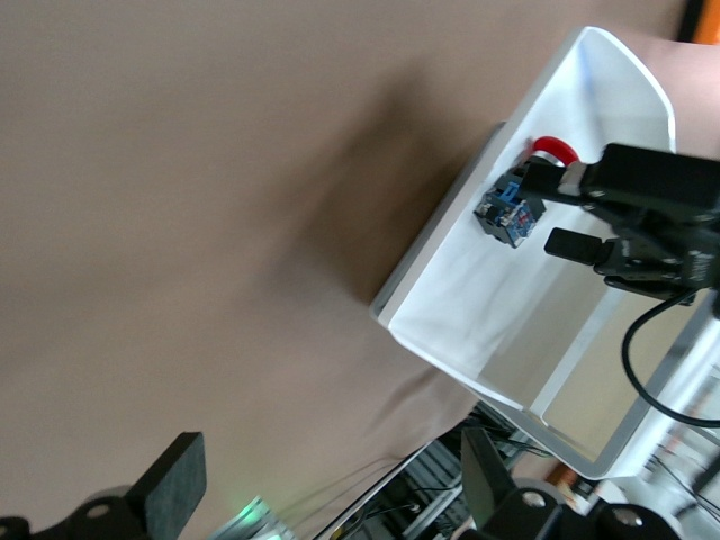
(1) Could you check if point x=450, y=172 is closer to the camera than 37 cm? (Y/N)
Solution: N
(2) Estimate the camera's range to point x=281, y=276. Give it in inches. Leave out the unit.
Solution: 16.5
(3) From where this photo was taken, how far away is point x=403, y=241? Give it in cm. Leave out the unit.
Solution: 51.3
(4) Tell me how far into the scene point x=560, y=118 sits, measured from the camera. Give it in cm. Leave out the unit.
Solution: 35.4
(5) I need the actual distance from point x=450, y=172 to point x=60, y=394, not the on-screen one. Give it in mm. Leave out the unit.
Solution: 434
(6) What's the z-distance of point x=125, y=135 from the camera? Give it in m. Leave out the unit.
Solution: 0.281
